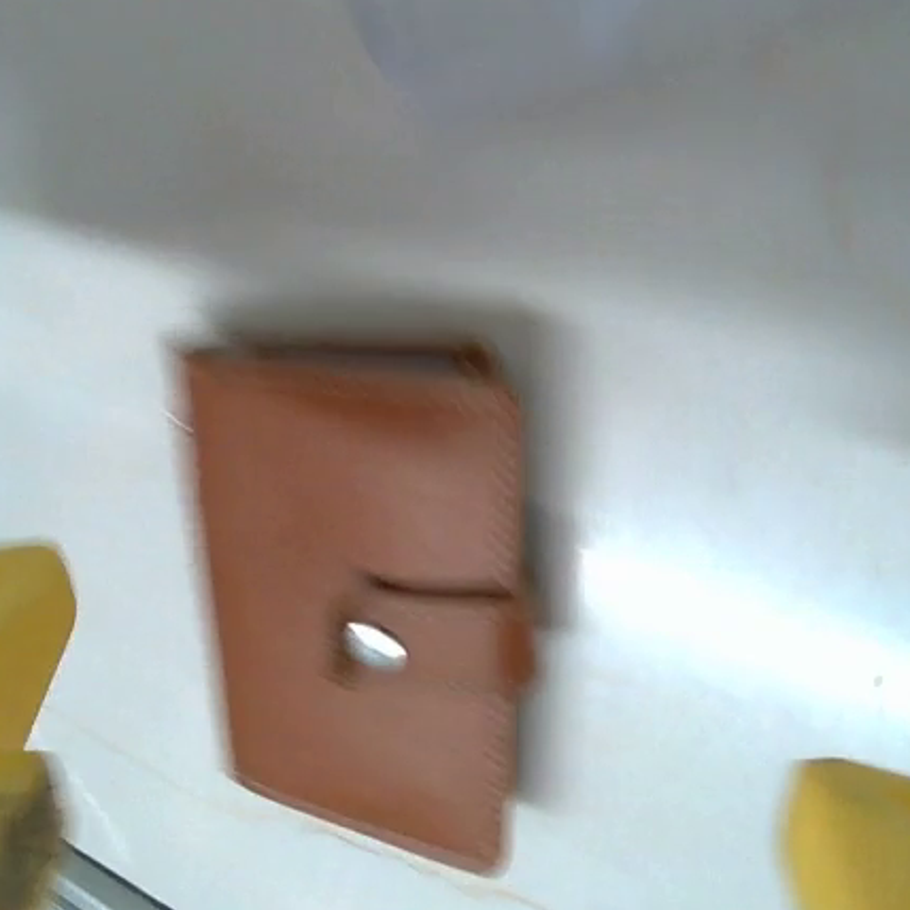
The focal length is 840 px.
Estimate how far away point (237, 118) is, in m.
0.17
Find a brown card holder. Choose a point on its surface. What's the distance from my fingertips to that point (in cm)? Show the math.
Where the fingertips would meet: pixel (422, 794), depth ≈ 9.4 cm
Brown card holder: pixel (360, 473), depth ≈ 15.4 cm
Ahead = object depth - fingertip depth = 15.4 - 9.4 = 6.0 cm
Right of the fingertips ≈ -1.1 cm
Down from the fingertips ≈ -3.8 cm
Distance = √(ahead² + right² + down²) = √(6.0² + (-1.1)² + (-3.8)²) = 7.2 cm
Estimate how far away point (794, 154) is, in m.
0.12
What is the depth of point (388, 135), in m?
0.15
